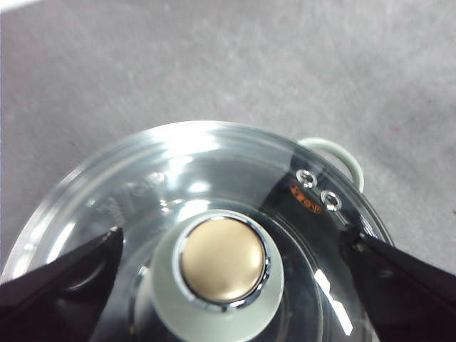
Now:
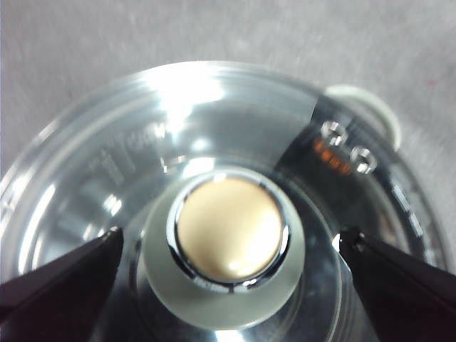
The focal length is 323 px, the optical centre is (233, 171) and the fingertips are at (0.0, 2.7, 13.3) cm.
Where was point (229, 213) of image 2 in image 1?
[222, 247]
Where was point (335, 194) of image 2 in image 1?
[311, 229]
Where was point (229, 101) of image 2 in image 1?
[219, 152]
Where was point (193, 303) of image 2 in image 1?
[193, 321]
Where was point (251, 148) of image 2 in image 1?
[239, 192]
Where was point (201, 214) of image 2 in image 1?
[200, 248]
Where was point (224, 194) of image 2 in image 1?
[218, 232]
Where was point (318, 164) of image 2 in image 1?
[295, 205]
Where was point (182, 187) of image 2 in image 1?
[185, 225]
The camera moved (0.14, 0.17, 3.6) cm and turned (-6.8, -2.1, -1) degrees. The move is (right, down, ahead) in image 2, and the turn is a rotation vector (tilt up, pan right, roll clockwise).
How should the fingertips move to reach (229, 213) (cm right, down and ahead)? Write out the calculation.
Same point in image 1: (222, 247)
Lens distortion: small
Without the rotation = (222, 247) rotated by (6.8, 2.1, 1) degrees = (233, 207)
Parallax in y = 207 - 213 = -6 px, too small to triangulate
Depth ≈ 12.0 cm
Right of the camera = (x - centre x) · depth / focal length = (229 - 233) · 12.0 / 323 = -0.1 cm
Down from the camera = (y - centre y) · depth / focal length = (213 - 171) · 12.0 / 323 = 1.6 cm
From the fingertips = (right, down, depth) - fingertips = (-0.1, 1.6, 12.0) - (0.0, 2.7, 13.3) = (-0.1, -1.1, -1.3) cm
Would the fingertips close on that exact spot? maybe
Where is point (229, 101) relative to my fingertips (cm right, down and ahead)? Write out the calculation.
Same point in image 1: (219, 152)
Lens distortion: small
Without the rotation = (219, 152) rotated by (6.8, 2.1, 1) degrees = (231, 113)
Parallax in y = 113 - 101 = 12 px
Pixels from centre = 113 - 171 = -58 px
Depth = (focal length · move down - pixels from centre · move ahead) / parallax = (323 · 0.17 - (-58) · 3.6) / 12 = (54.91 - (-208.8)) / 12 = 263.71 / 12 = 22.0 cm
Right of the camera = (x - centre x) · depth / focal length = (229 - 233) · 22.0 / 323 = -0.3 cm
Down from the camera = (y - centre y) · depth / focal length = (101 - 171) · 22.0 / 323 = -4.8 cm
From the fingertips = (right, down, depth) - fingertips = (-0.3, -4.8, 22.0) - (0.0, 2.7, 13.3) = (-0.3, -7.5, 8.7) cm
Would the fingertips close on that exact spot? no
